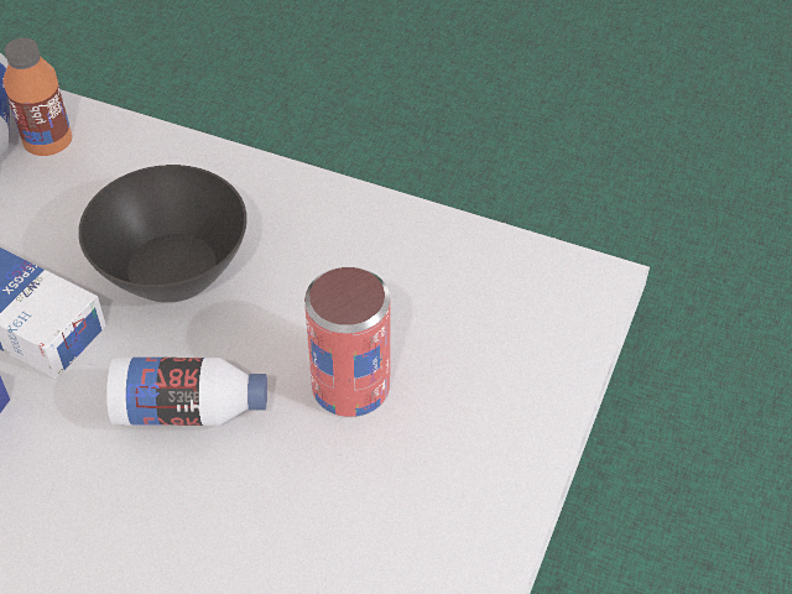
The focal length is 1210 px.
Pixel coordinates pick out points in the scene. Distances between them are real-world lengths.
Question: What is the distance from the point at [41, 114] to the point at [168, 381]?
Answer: approx. 14 inches

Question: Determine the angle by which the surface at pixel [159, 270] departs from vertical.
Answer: approx. 90°

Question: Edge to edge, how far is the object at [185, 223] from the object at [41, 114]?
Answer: approx. 5 inches

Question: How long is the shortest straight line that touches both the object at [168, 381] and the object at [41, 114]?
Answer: approx. 12 inches

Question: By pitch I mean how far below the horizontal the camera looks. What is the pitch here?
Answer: approx. 50°

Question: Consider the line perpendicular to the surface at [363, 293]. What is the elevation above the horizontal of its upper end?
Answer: approx. 90°

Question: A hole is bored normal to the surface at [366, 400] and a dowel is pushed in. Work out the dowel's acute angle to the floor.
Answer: approx. 0°

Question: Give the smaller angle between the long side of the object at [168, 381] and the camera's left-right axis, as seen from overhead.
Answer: approx. 0°

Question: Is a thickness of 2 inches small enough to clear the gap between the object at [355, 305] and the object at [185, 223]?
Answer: yep

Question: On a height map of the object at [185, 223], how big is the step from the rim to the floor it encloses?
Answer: approx. 2 inches

